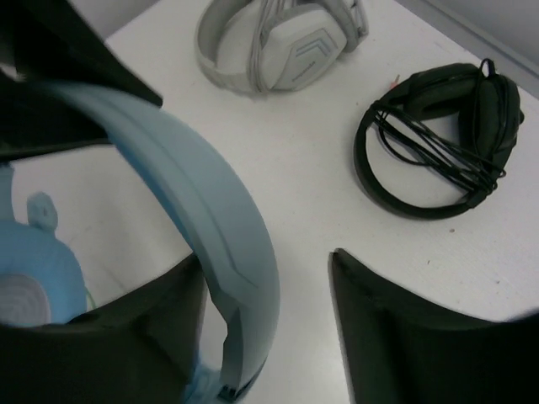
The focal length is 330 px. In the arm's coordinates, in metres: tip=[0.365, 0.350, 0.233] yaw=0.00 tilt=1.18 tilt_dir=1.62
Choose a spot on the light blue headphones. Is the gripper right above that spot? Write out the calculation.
Light blue headphones: at (206, 201)
Where the gripper would land: (269, 256)
Gap right in the picture ≈ -0.016 m
Gap up in the picture ≈ 0.012 m
Picture right, in the arm's axes = (cos(yaw), sin(yaw)) = (cos(0.00), sin(0.00)) = (1.000, 0.000)
Picture up, in the arm's axes = (-sin(yaw), cos(yaw)) = (0.000, 1.000)
Move = gap right × picture right + gap up × picture up = -0.016 × (1.000, 0.000) + 0.012 × (0.000, 1.000) = (-0.016, 0.012) m
Target = tip + move = (0.365, 0.350) + (-0.016, 0.012) = (0.349, 0.362) m
Distance to move = √((-0.016)² + 0.012²) = 0.02000 m
Lined up (within 0.02 m)? 0.02000 ≥ 0.02, so no
